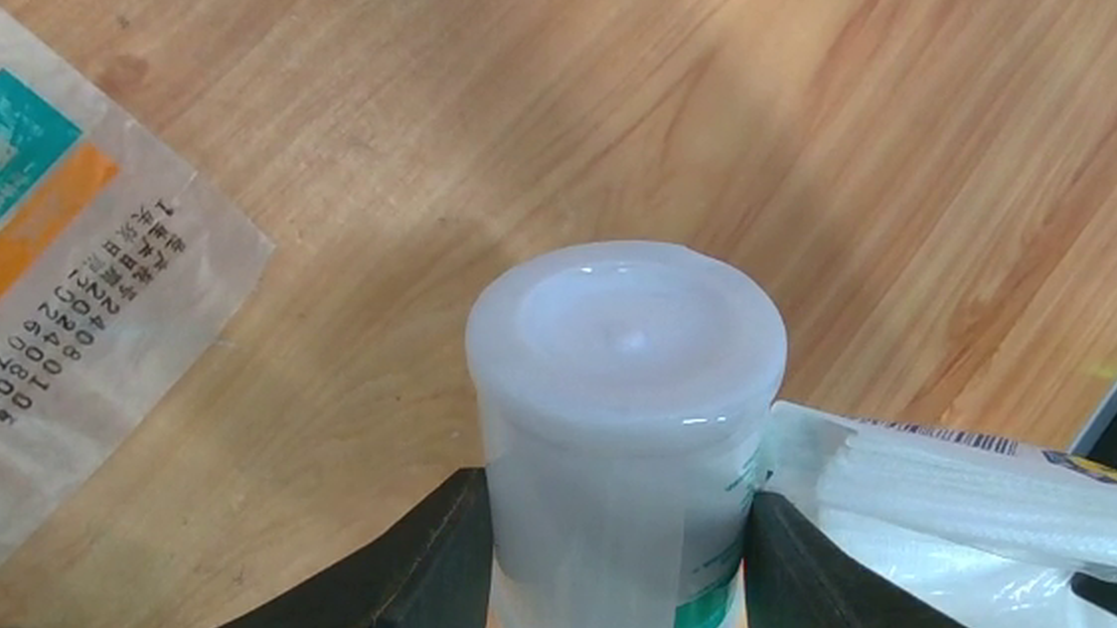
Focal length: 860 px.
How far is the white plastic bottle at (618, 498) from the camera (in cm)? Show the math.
Actual size ≈ 3.8 cm
Edges: (491, 498), (750, 498)
Size in the image = 750 − 491 = 259 px
Distance = focal length × actual size ÷ size in the image = 860 × 3.8 ÷ 259 = 12.6 cm
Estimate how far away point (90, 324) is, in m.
0.145
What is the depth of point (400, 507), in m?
0.180
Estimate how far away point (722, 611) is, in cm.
14.0
